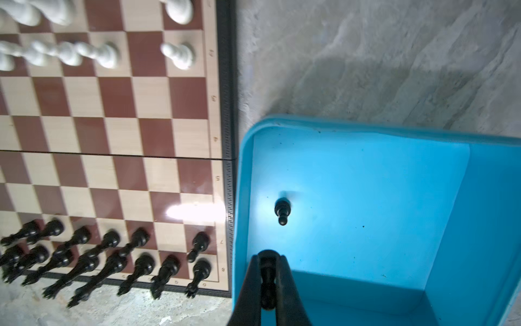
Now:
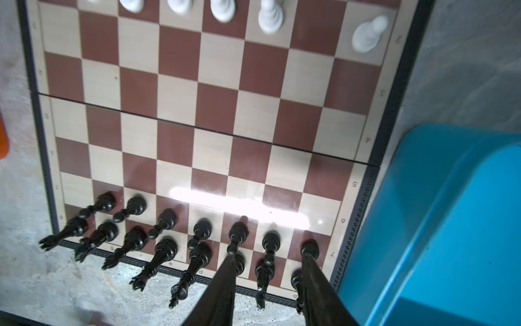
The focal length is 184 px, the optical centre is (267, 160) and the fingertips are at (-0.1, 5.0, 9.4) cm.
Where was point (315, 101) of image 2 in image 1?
[165, 115]
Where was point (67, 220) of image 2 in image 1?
[5, 250]
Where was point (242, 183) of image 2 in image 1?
[131, 193]
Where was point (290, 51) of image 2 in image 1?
[132, 79]
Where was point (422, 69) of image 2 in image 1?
[251, 71]
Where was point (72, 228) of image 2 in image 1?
[8, 257]
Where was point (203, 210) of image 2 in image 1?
[108, 222]
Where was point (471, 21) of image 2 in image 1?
[277, 24]
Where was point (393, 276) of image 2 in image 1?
[239, 246]
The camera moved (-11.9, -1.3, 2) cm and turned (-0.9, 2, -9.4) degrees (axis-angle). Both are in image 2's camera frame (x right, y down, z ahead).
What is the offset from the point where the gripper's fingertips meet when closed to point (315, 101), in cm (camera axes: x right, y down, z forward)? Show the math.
In image 1: (165, 115)
Lens distortion: small
Corrected for the turn = (165, 115) rotated by (0.9, -2, 9.4) degrees = (165, 94)
Shift in x = 165 - 315 = -150 px
Pixels from centre = 165 - 267 = -102 px
Depth = (focal length · move right - pixels from centre · move ahead) / shift = (184 · (-11.9) - (-102) · 2) / (-150) = (-2189.6 - (-204)) / (-150) = -1985.6 / (-150) = 13.2 cm
Right of the camera ≈ 3.5 cm
Down from the camera ≈ -4.0 cm
Offset = (right, down, depth) - fingertips = (3.5, -4.0, 13.2) - (-0.1, 5.0, 9.4) = (3.6, -9.0, 3.8) cm
Between the fingers? no
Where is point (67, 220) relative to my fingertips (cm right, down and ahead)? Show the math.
In image 1: (5, 250)
Lens distortion: small
Corrected for the turn = (5, 250) rotated by (0.9, -2, 9.4) degrees = (-26, 205)
Shift in x = -26 - 67 = -93 px
Pixels from centre = -26 - 267 = -293 px
Depth = (focal length · move right - pixels from centre · move ahead) / shift = (184 · (-11.9) - (-293) · 2) / (-93) = (-2189.6 - (-586)) / (-93) = -1603.6 / (-93) = 17.2 cm
Right of the camera ≈ -18.9 cm
Down from the camera ≈ 5.2 cm
Offset = (right, down, depth) - fingertips = (-18.9, 5.2, 17.2) - (-0.1, 5.0, 9.4) = (-18.8, 0.2, 7.8) cm
Between the fingers? no
